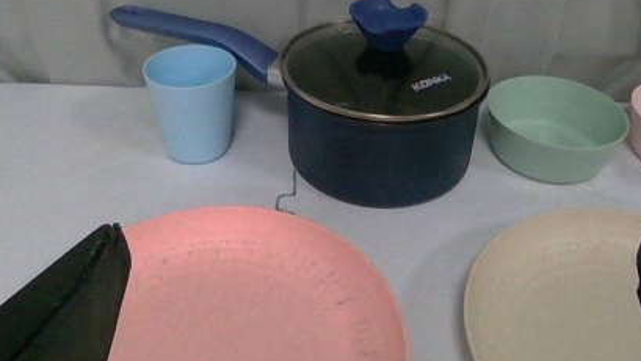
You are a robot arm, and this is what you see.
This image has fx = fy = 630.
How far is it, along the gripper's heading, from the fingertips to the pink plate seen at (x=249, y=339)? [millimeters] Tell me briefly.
Approximately 181mm.
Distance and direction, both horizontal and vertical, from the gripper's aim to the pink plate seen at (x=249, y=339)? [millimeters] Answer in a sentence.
Shift 48mm to the left and 251mm down.
